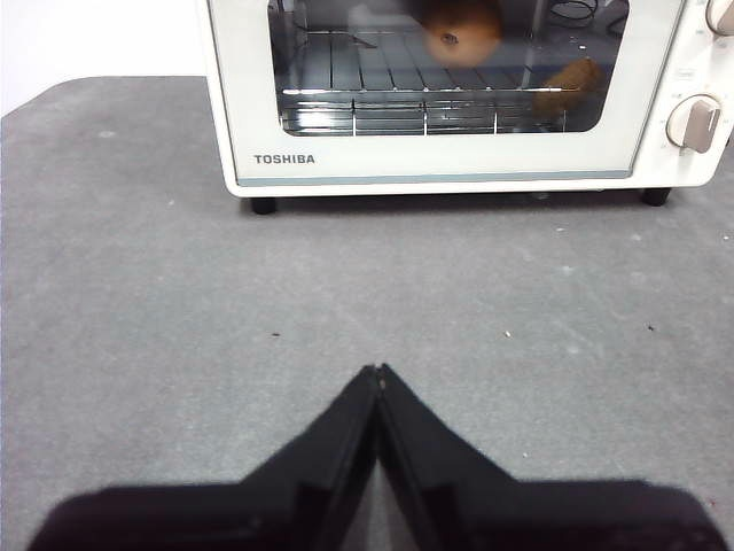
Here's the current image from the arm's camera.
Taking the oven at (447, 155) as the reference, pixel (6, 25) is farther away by 0.285m.
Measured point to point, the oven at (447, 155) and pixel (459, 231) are 0.057m apart.
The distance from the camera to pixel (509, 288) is 0.337m.
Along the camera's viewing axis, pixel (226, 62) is 0.329m out.
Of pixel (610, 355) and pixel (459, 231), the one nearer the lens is pixel (610, 355).
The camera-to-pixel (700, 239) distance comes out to 0.387m.
